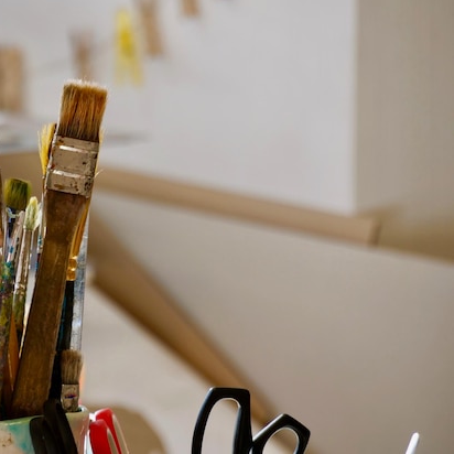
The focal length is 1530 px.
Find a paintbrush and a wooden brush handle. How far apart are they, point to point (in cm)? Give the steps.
Paintbrush: pixel (58, 237), depth ≈ 106.4 cm
Wooden brush handle: pixel (46, 304), depth ≈ 105.8 cm
Gap across the image ≈ 4.7 cm
Depth gap = 106.4 − 105.8 = 0.6 cm
Distance = √(gap across the image² + depth gap²) = √(4.7² + 0.6²) = 4.7 cm
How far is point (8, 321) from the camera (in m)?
1.071
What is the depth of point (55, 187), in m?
1.058
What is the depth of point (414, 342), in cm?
197.7
